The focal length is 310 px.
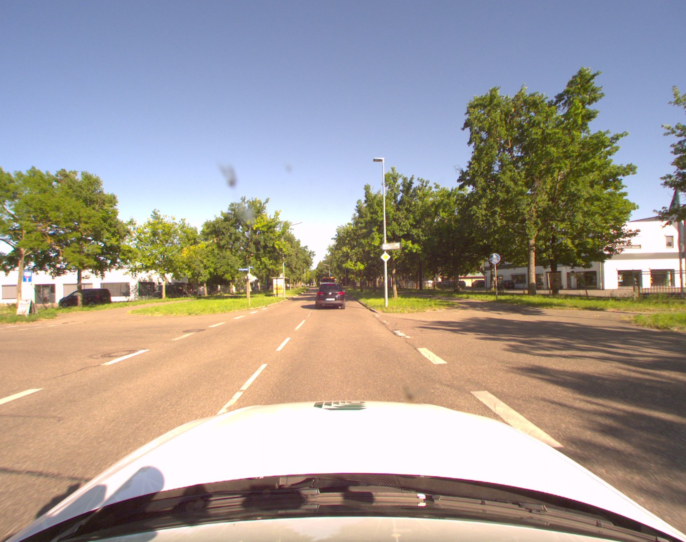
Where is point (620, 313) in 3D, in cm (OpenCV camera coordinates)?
(1096, 169, 1264)

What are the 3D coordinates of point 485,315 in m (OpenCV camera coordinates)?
(6.35, 1.97, 14.16)

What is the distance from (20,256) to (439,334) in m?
25.7

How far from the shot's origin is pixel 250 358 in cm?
645

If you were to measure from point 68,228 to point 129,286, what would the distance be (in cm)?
2573

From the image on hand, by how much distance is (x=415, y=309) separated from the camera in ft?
55.7

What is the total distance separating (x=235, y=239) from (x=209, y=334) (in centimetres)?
1864

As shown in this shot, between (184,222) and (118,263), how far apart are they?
1117 cm

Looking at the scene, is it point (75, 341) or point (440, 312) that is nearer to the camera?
point (75, 341)

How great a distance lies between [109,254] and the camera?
1007 inches

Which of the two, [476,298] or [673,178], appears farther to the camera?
[476,298]

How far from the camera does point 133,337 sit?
1009 centimetres

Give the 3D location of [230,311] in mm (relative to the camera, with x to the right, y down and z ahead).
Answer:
(-7261, 2581, 19955)

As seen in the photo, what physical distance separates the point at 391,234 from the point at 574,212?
34.1 ft

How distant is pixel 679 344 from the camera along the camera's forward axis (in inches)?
286

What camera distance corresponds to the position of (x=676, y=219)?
11.0 meters

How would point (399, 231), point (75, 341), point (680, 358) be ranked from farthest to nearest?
1. point (399, 231)
2. point (75, 341)
3. point (680, 358)

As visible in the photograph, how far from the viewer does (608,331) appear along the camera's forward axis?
31.5ft

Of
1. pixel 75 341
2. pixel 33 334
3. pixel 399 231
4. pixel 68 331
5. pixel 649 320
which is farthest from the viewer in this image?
pixel 399 231

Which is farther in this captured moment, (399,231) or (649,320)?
(399,231)

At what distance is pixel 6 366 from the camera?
6730 millimetres

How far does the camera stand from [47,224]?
2094 centimetres

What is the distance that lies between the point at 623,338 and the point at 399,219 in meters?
16.4
